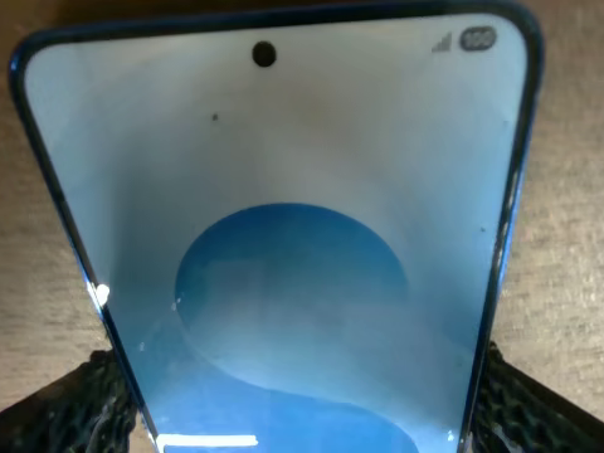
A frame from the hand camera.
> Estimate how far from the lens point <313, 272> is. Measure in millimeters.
70 millimeters
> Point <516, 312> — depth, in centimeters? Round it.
9 centimeters
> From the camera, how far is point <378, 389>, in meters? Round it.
0.08 meters
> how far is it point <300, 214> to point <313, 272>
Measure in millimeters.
11 millimeters
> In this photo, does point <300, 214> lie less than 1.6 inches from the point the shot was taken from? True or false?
False
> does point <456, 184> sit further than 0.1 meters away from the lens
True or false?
False
